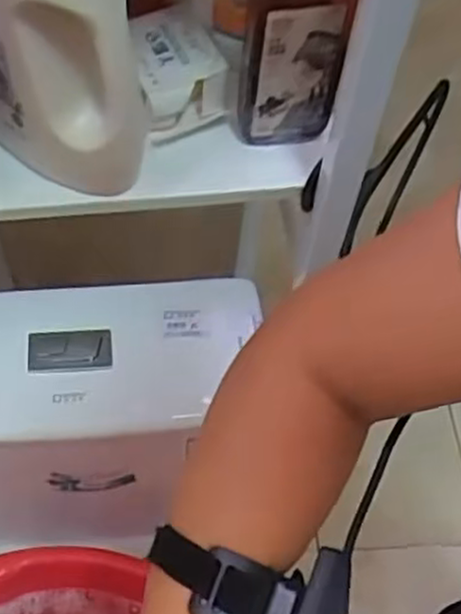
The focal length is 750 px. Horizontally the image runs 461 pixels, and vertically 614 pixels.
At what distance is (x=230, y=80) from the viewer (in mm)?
715

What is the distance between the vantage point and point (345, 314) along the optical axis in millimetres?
375

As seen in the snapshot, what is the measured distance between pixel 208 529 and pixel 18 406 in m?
0.39

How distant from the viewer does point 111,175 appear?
60.7 centimetres

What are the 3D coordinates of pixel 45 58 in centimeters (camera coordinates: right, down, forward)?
(-12.5, -16.3, 51.7)

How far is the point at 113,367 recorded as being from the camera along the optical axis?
75.0cm

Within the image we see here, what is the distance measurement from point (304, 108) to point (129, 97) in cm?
14.3

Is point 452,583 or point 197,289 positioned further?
point 452,583

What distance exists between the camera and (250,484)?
37.6 cm

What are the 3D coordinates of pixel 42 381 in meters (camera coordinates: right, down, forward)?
(-0.187, 0.074, 0.731)

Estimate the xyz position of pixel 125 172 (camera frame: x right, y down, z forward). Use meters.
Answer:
(-0.085, -0.103, 0.606)

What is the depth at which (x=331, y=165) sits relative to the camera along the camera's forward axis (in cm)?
60.2

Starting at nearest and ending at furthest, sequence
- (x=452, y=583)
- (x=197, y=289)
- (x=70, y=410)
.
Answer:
(x=70, y=410), (x=197, y=289), (x=452, y=583)

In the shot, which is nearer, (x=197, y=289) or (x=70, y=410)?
(x=70, y=410)

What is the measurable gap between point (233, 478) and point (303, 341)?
0.08 m

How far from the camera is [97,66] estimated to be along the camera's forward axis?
0.54 meters

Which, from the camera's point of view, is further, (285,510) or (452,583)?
(452,583)

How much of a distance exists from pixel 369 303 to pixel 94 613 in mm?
609

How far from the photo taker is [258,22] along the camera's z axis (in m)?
0.56

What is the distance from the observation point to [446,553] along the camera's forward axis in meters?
1.41

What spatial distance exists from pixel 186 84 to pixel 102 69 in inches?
4.31

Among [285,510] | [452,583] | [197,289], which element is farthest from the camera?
[452,583]

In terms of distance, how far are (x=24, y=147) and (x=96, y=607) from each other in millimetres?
517
